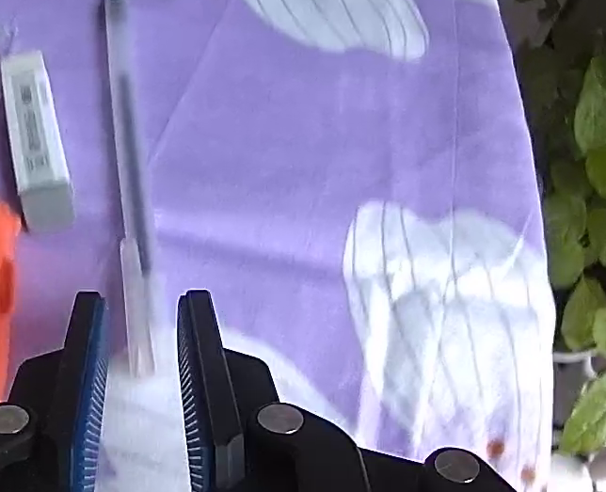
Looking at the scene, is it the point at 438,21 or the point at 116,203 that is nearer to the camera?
the point at 116,203

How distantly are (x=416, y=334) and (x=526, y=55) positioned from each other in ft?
1.56

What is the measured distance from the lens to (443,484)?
0.249 feet

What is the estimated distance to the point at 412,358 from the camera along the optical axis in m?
0.16

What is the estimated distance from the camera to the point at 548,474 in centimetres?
15.7

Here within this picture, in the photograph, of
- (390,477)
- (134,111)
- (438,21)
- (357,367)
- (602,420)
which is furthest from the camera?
(602,420)

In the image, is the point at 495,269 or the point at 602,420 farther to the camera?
the point at 602,420

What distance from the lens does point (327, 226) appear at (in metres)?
0.18

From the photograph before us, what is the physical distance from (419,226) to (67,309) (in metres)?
0.11

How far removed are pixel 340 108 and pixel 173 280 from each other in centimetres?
8.6

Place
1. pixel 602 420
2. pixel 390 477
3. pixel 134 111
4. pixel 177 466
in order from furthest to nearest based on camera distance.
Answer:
pixel 602 420 > pixel 134 111 > pixel 177 466 > pixel 390 477

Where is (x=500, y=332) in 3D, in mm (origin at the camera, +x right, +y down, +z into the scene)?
(62, 28, 173)

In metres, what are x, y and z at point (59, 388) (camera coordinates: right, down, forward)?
(-0.036, 0.023, 0.082)

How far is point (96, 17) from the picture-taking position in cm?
19.7

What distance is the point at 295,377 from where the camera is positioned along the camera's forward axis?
6.06 inches

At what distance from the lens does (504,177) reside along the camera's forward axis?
7.92 inches

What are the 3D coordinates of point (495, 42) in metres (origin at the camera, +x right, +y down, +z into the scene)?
(0.089, -0.084, 0.235)

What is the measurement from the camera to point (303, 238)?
0.567 feet

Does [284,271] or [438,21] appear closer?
[284,271]

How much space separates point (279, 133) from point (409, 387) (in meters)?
0.09

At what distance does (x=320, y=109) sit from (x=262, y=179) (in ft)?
0.12

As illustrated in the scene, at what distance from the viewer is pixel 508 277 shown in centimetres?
18.2
